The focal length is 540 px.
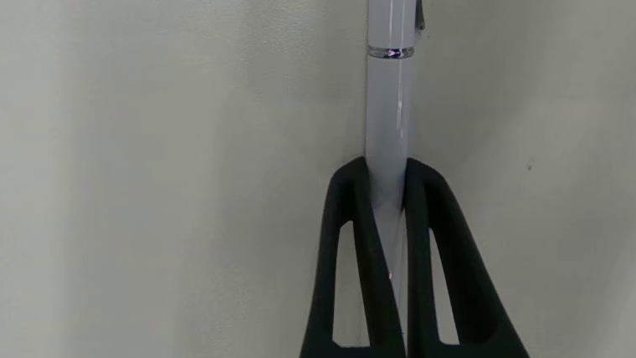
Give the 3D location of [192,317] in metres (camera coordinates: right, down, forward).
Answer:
(-0.031, 0.035, 0.136)

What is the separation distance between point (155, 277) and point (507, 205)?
84 millimetres

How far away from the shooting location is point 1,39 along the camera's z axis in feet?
0.355

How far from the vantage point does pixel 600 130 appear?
10.7cm

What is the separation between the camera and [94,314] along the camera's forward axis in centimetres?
13.8

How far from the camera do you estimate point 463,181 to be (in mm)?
114

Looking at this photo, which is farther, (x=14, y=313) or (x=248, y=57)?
(x=14, y=313)

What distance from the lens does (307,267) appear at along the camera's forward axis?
127 millimetres

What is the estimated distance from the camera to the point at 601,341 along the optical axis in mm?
131

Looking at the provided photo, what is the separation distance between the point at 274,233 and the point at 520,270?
0.190 ft

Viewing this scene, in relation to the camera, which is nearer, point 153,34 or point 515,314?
point 153,34

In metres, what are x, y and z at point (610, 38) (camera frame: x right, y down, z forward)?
(0.055, -0.026, 0.099)

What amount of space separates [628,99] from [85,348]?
0.466 ft

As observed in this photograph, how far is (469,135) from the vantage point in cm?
10.9

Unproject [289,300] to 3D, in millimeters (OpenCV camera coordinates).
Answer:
(-7, 30, 131)

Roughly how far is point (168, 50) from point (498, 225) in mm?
78

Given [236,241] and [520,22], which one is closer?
[520,22]

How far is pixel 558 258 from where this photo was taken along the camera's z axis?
0.395ft

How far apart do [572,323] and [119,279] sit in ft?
0.367

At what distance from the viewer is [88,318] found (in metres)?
0.138

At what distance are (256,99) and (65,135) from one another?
41 mm
